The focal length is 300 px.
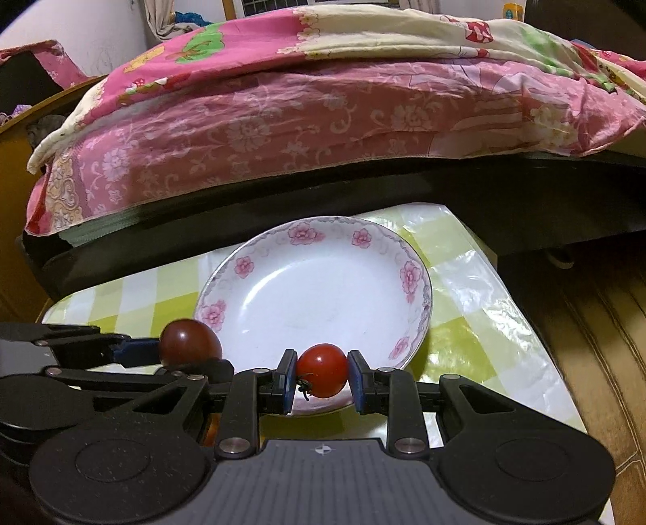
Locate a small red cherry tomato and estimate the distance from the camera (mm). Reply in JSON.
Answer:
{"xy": [322, 370], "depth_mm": 132}

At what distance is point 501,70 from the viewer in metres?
0.237

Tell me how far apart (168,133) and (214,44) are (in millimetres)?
158

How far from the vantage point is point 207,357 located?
161 millimetres

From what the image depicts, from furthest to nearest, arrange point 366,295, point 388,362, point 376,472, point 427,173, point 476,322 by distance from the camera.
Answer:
point 427,173, point 366,295, point 476,322, point 388,362, point 376,472

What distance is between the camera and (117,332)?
0.266 meters

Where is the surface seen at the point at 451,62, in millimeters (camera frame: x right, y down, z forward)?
(140, -248, 243)

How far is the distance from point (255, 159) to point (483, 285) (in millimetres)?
247

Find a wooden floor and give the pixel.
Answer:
(586,331)

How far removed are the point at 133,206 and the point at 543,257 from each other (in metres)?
0.830

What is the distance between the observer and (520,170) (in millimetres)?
290

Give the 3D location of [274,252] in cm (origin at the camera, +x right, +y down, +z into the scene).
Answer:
(-4.8, -3.0, 27.7)

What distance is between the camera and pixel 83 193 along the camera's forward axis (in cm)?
27.2

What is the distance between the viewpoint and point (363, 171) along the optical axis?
11.86 inches

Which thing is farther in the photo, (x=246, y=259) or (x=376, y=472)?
(x=246, y=259)

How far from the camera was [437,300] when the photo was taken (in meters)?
0.231

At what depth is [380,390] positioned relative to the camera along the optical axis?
0.098 metres

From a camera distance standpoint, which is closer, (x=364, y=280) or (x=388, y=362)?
(x=388, y=362)

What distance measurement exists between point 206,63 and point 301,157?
0.583ft
